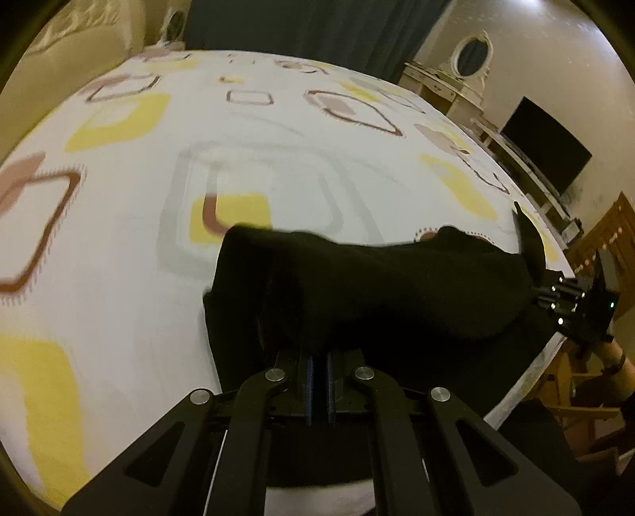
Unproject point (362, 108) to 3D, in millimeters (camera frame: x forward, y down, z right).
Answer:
(604, -460, 123)

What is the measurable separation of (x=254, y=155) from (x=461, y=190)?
1.467 feet

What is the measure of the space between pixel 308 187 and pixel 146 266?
207 mm

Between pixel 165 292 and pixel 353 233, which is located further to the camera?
pixel 353 233

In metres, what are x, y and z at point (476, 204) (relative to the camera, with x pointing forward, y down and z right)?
(0.463, -0.139, 0.357)

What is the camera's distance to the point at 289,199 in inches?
10.69

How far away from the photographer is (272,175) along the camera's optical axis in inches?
11.38

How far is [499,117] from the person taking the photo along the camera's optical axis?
1571 millimetres

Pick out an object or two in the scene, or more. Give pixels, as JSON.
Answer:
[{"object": "black pants", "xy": [377, 286]}]

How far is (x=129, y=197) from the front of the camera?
0.20 meters

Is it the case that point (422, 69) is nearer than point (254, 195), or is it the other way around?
point (254, 195)

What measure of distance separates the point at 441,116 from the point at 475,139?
1.01 metres

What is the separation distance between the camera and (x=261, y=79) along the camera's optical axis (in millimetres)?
556

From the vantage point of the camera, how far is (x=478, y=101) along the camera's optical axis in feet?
5.69

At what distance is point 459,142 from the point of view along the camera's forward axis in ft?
2.64

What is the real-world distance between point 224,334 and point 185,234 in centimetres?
11.4

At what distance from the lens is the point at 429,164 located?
0.49m

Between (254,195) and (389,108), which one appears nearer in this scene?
(254,195)
